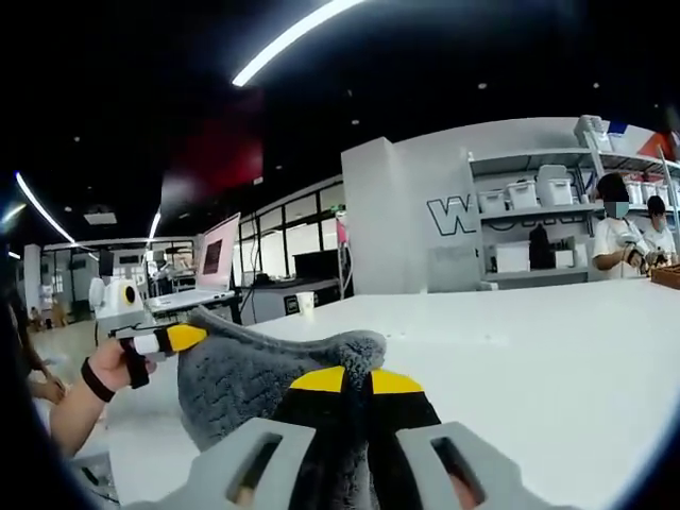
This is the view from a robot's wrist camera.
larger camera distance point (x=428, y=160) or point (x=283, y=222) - point (x=283, y=222)
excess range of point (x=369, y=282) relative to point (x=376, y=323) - 87 inches
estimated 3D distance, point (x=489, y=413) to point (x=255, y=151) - 29 inches
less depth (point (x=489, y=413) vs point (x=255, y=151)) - point (x=489, y=413)
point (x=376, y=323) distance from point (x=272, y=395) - 21 inches
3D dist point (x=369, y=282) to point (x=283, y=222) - 111 inches
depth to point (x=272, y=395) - 5 inches
